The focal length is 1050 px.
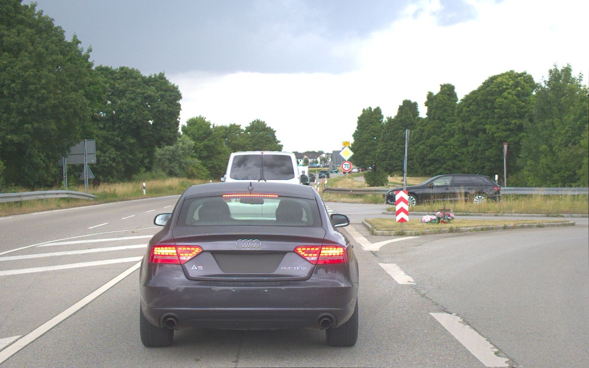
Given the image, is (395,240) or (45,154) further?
(45,154)

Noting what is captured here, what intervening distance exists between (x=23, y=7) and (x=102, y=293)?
43520 millimetres

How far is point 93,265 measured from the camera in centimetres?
1667

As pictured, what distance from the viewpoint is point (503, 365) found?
26.8ft

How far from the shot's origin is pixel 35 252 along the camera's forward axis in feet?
62.9

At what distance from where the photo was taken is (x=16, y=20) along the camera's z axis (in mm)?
52106

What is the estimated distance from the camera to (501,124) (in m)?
76.7

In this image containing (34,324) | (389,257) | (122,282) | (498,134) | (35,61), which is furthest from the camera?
(498,134)

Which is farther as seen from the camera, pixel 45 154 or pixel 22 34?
pixel 45 154

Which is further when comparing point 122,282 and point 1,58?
point 1,58

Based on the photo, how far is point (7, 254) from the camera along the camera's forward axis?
1854cm

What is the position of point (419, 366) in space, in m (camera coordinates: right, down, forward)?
(0.99, 1.44, 8.20)

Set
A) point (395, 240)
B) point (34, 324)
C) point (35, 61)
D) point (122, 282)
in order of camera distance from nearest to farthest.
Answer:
point (34, 324) < point (122, 282) < point (395, 240) < point (35, 61)

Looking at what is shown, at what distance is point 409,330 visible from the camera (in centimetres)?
998

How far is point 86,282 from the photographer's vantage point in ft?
46.6

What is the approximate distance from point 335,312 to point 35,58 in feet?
144

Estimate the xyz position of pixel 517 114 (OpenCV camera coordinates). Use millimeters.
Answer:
(16438, -4746, 76641)

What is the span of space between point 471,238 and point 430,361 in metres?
15.1

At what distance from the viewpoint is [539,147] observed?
70.7m

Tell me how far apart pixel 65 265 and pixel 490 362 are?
977 centimetres

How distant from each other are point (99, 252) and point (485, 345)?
11432 millimetres

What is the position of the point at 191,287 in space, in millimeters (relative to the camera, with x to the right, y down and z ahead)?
(-751, 793, 7824)

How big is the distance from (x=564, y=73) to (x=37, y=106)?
1446 inches
